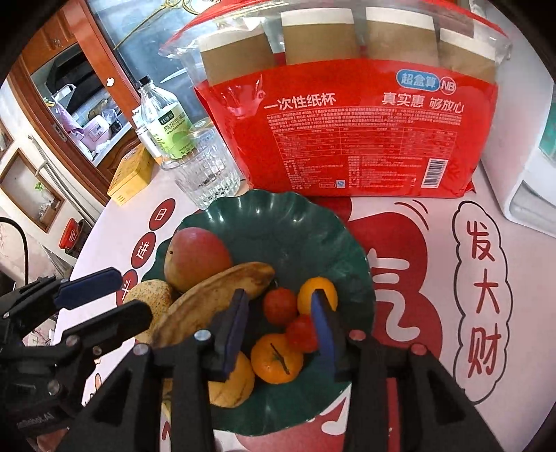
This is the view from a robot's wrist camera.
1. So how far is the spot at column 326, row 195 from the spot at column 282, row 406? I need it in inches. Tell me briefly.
I get 8.1 inches.
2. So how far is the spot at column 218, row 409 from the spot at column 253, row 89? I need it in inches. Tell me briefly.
I get 10.0 inches.
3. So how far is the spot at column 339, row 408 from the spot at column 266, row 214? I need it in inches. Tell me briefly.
I get 7.8 inches.
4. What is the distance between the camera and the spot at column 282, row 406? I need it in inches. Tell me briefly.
4.9 inches.
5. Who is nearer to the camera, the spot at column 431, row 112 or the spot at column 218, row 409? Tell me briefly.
The nearer one is the spot at column 431, row 112.
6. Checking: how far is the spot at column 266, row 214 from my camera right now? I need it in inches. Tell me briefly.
Depth: 8.8 inches.
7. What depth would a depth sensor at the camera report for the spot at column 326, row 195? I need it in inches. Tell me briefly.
Around 8.7 inches.
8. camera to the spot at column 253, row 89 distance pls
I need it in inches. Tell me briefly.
I'd say 5.0 inches.
